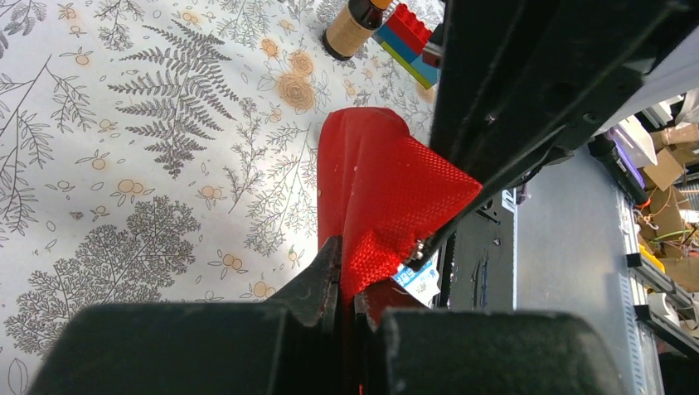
How far back from the lens is pixel (265, 202)?
From the lens, pixel (265, 202) is about 13.0 inches away.
how far is it pixel (601, 313) to pixel (265, 202)
The vector from pixel (601, 313) to pixel (265, 202) has a length of 24.7 inches.
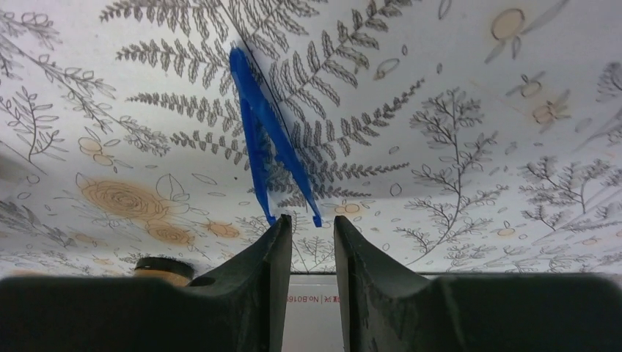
How far back from the lens is pixel (97, 259)?
From the lens, pixel (97, 259) is about 10.0 inches away.
how far is it pixel (118, 134) to pixel (352, 70)
The vector from pixel (118, 134) to pixel (352, 70) has a length of 3.9 inches.
